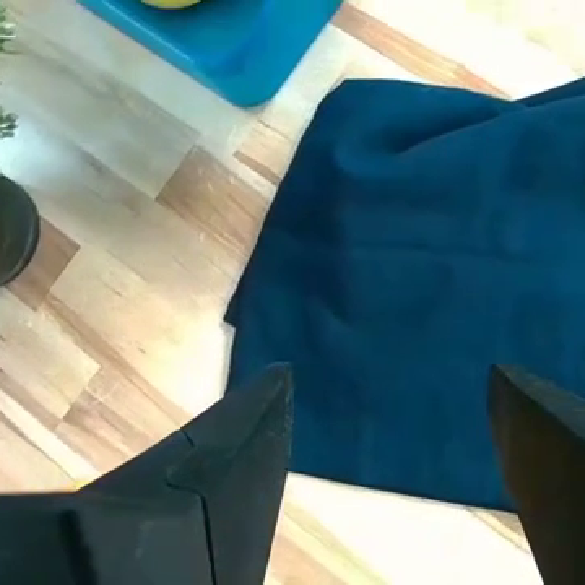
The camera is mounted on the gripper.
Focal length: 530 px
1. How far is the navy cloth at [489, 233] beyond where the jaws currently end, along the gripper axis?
approximately 151 mm
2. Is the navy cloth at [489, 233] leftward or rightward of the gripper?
right
